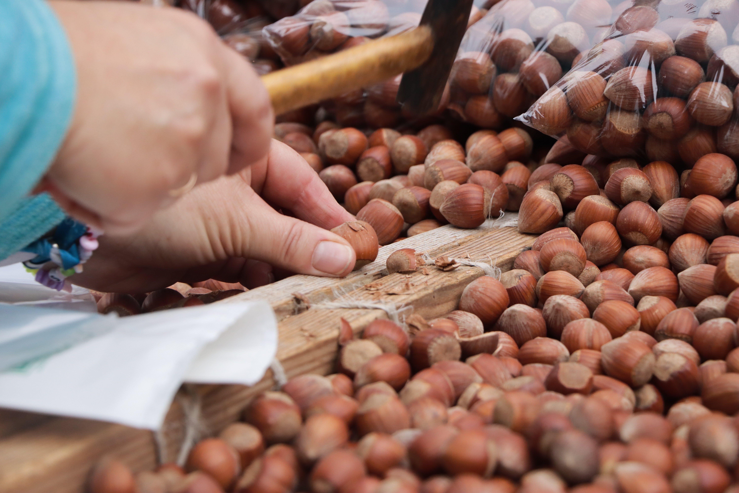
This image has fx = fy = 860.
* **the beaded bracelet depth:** 0.369 m
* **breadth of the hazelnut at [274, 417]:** 0.019 m
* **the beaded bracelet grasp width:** 0.022 m
